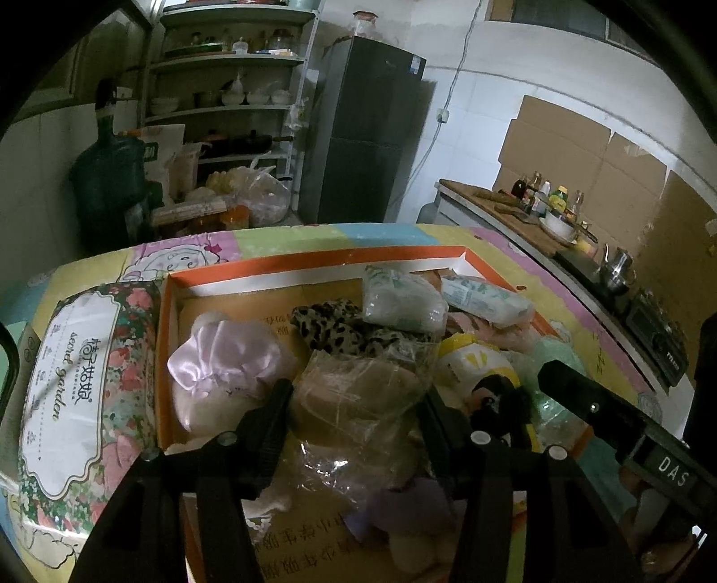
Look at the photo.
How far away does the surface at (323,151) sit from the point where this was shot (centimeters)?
156.2 centimeters
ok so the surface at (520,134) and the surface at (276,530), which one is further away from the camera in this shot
the surface at (520,134)
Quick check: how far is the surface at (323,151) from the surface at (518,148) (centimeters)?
120.2 centimeters
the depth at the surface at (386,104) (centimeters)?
141.6 centimeters
